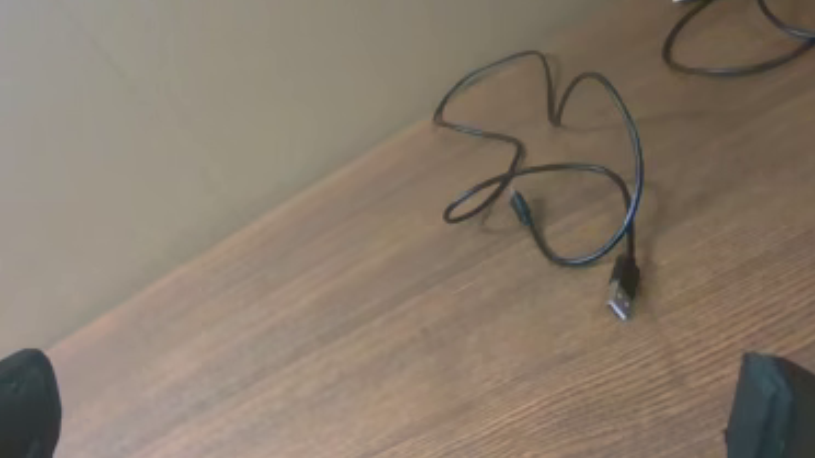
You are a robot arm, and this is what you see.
The lateral shift required before the jaws line up with the small USB plug at (623, 285) is 10.2 centimeters right.
Projected onto the approach axis, the distance from the fingertips to the small USB plug at (623, 285) comes to 20.3 centimeters.
